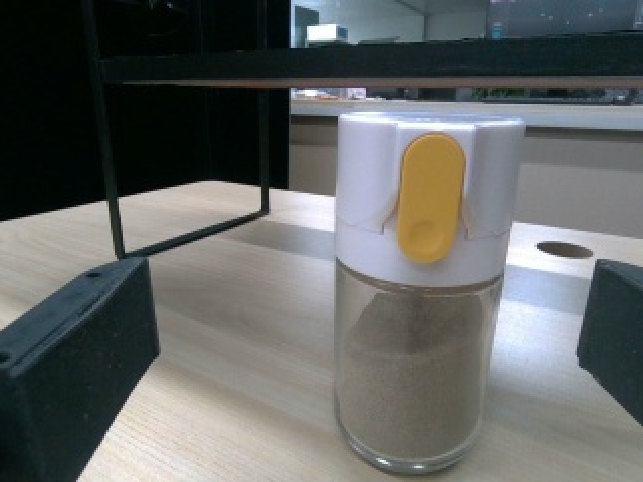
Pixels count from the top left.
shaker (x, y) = [422, 292]
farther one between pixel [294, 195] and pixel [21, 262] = pixel [294, 195]
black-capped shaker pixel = Not in the image
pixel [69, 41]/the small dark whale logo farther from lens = Can't see any small dark whale logo
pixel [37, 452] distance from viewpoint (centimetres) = 5.6
